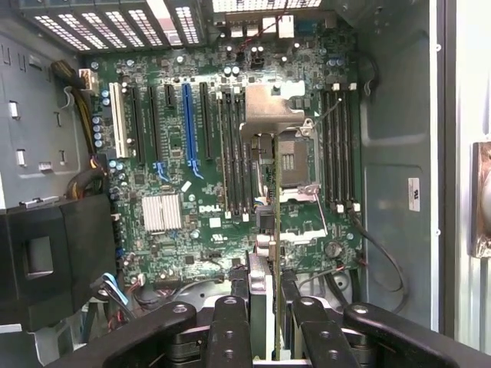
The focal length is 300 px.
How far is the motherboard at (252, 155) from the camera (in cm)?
36.4
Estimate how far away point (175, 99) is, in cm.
35.8
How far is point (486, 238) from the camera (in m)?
0.410
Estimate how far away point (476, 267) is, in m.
0.422
